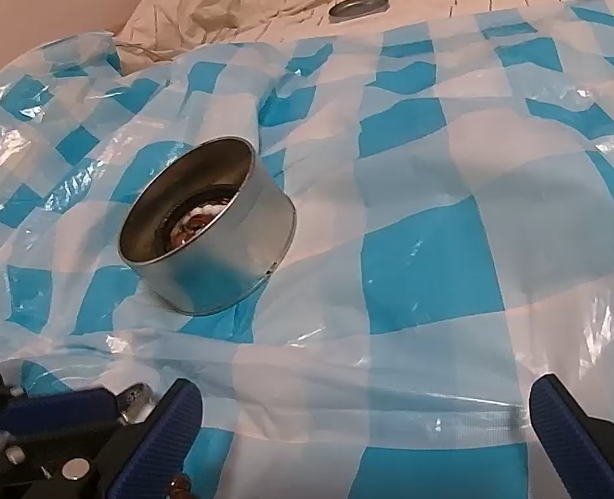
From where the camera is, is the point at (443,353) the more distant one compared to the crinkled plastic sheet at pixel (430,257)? no
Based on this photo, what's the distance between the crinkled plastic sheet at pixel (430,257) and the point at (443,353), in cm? ~4.3 centimetres
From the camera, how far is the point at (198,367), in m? ~0.172 metres
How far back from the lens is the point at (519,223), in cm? ~14.7 centimetres
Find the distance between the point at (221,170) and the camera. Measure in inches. ~10.1 inches
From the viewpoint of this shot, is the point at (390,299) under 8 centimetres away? no
